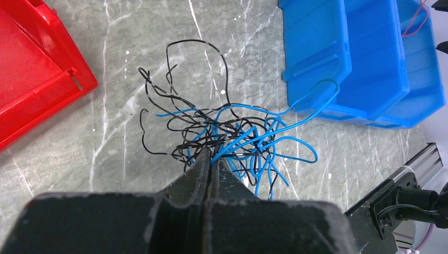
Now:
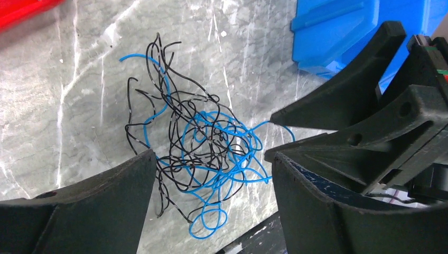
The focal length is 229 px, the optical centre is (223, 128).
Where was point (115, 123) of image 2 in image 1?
[136, 176]
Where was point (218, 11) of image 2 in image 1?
[216, 75]
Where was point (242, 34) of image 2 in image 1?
[239, 90]
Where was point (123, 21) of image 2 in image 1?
[140, 94]
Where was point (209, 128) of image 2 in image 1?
hidden
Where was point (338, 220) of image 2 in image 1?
on the gripper
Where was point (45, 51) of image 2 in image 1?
[82, 124]
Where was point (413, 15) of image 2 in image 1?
[389, 55]
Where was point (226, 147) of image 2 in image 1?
hidden
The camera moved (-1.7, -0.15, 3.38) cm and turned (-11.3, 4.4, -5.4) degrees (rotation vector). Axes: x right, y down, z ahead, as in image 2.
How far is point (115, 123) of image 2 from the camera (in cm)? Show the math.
Match in image 1: (136, 176)
Lens distortion: small
With the camera's turn undone = (136, 176) rotated by (11.3, -4.4, 5.4) degrees = (115, 122)
Shift in y = 122 - 123 = -1 px, too small to triangulate
Depth ≈ 20.7 cm
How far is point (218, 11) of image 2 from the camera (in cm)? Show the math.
Match in image 1: (216, 75)
Lens distortion: small
With the camera's turn undone = (216, 75) rotated by (11.3, -4.4, 5.4) degrees = (205, 23)
Shift in x = 205 - 218 = -13 px
Pixels from centre = 205 - 223 = -18 px
Depth = (focal length × move right - pixels from centre × move ahead) / shift = (229 × (-1.7) - (-18) × 3.38) / (-13) = (-389.3 - (-60.84)) / (-13) = -328.46 / (-13) = 25.3 cm
